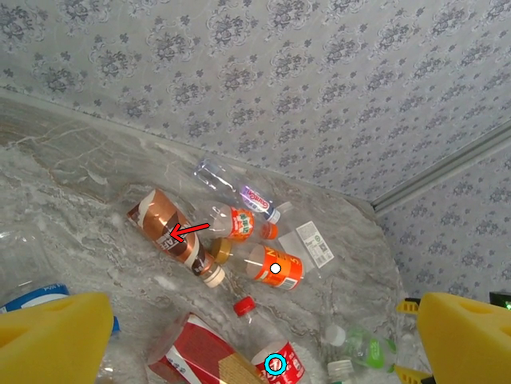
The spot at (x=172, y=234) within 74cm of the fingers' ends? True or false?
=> true
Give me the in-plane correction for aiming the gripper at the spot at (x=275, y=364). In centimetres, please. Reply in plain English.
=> Move the gripper 2cm right and 31cm down.
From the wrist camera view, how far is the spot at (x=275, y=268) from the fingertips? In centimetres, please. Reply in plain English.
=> I estimate 42cm.
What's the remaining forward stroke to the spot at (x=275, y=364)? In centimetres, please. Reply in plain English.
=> The spot at (x=275, y=364): 21cm.
